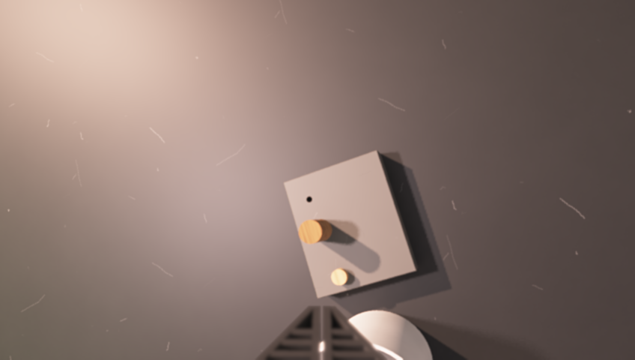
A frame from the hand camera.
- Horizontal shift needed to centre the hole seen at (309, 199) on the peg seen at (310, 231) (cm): 2.3
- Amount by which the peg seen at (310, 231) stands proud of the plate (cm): 2.9
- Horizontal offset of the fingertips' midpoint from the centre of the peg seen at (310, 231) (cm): 5.1
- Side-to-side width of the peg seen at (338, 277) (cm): 1.0
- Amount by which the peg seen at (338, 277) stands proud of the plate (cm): 0.7
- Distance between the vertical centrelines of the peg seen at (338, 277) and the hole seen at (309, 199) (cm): 5.6
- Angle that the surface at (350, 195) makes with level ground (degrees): 0
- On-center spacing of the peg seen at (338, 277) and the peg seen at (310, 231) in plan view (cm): 3.4
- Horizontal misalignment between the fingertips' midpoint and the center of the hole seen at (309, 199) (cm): 6.8
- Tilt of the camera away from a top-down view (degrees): 15
